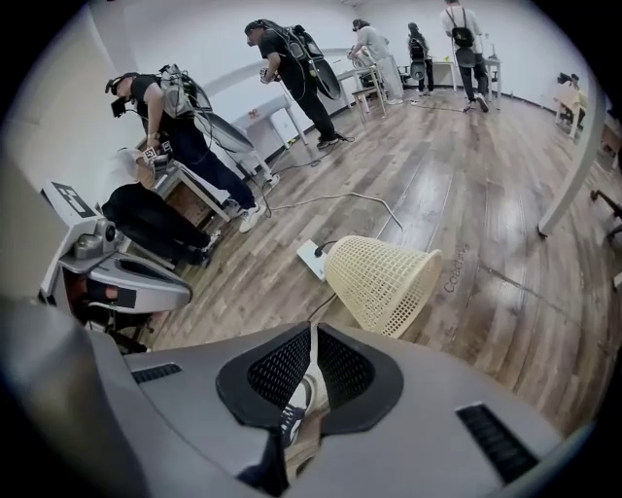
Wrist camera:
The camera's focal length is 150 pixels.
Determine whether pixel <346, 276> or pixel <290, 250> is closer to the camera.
Pixel <346, 276>

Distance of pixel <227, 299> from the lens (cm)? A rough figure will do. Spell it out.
Seventy-nine centimetres

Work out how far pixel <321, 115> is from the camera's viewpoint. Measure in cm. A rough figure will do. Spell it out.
One hundred eighteen centimetres

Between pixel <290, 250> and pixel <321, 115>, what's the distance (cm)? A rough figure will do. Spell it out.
One hundred forty-six centimetres

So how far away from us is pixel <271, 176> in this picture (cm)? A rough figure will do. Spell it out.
One hundred forty-four centimetres

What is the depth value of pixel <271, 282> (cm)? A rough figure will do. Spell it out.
Seventy-one centimetres

